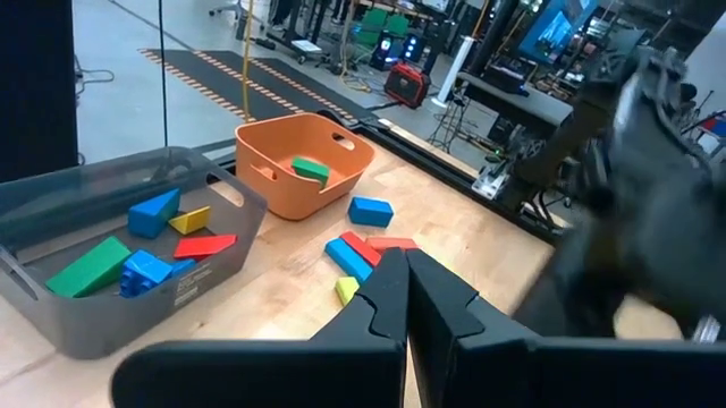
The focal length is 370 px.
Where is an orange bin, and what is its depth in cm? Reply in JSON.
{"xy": [303, 135], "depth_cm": 61.7}
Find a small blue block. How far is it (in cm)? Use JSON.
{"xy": [152, 213], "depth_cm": 37.6}
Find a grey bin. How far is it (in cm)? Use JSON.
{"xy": [64, 207], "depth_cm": 33.8}
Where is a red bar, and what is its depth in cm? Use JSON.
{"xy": [361, 245], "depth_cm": 48.8}
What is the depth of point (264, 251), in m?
0.440
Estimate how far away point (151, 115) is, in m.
2.156
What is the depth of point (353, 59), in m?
4.518
